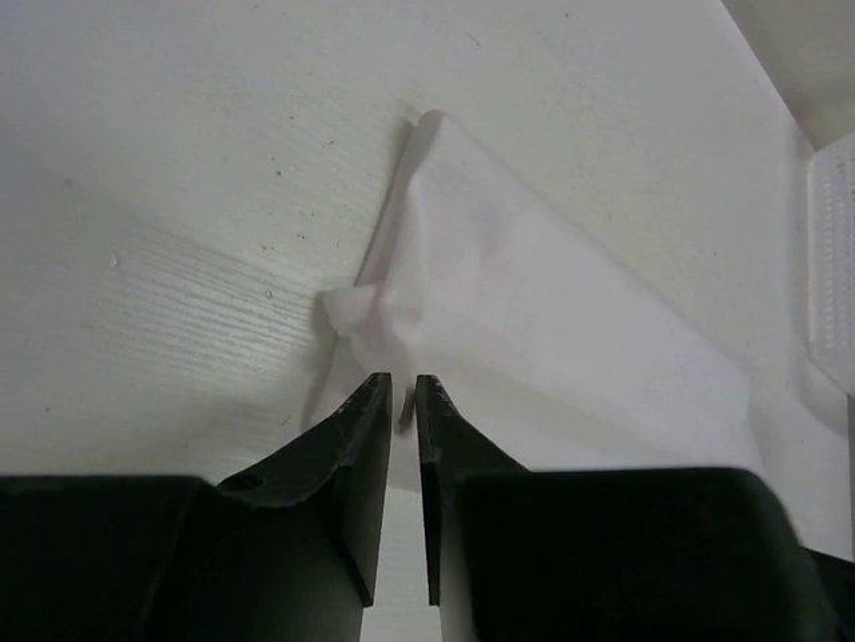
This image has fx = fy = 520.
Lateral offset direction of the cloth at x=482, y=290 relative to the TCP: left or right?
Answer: right
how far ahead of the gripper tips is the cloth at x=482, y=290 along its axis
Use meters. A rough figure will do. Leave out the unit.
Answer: 0.08
